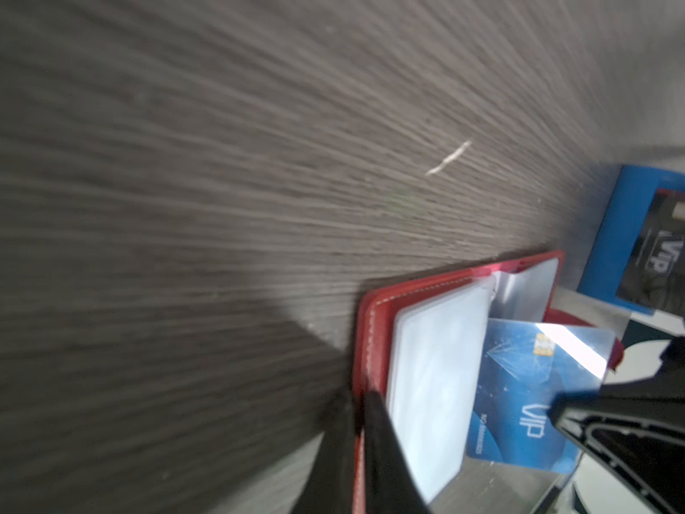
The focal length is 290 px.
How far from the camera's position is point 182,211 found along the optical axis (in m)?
0.052

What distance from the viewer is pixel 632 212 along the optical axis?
214 millimetres

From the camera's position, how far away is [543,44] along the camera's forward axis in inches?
4.15

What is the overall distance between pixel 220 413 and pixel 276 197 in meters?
0.049

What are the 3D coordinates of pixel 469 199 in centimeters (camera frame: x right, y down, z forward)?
(4.7, -2.0, 10.5)

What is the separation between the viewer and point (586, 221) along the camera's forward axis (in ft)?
0.663

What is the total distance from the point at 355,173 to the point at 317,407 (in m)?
0.065

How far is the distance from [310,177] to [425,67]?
4.4 cm

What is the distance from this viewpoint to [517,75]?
0.100 meters

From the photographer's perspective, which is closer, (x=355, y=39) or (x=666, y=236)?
(x=355, y=39)

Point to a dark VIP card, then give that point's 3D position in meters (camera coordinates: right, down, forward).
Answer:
(665, 254), at (0.245, -0.002, 0.211)

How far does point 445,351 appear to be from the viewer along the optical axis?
0.107 metres

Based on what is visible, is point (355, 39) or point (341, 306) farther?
point (341, 306)

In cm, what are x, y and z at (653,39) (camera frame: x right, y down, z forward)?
(20.9, -13.7, 18.4)

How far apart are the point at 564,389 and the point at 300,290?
0.133 m

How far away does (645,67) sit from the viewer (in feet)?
0.626

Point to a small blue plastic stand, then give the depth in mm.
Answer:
(620, 231), 218 mm

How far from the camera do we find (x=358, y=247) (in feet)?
0.262

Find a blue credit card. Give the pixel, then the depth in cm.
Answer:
(522, 392), 13.1 cm
